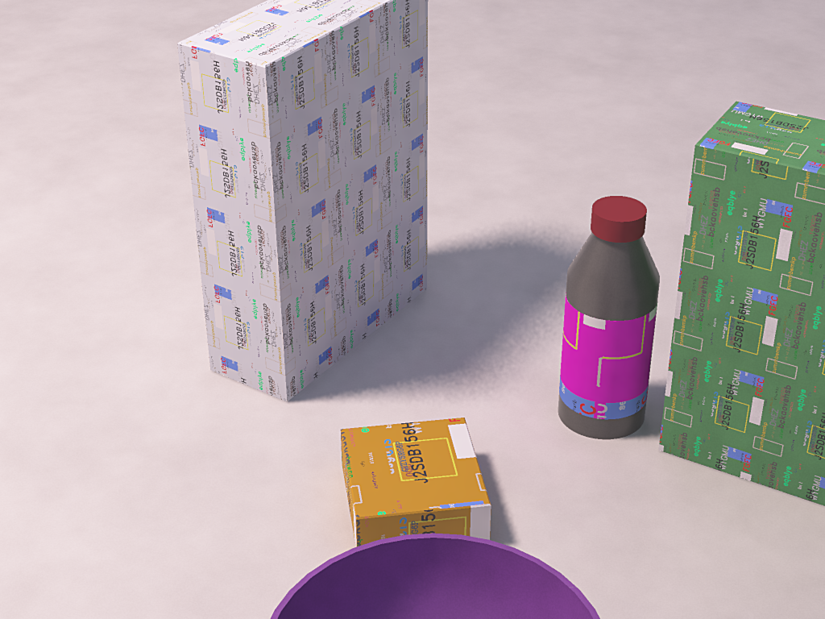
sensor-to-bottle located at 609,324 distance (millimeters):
764
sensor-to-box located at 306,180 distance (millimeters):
784
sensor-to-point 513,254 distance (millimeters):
988
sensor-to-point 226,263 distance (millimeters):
811
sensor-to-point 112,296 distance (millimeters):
942
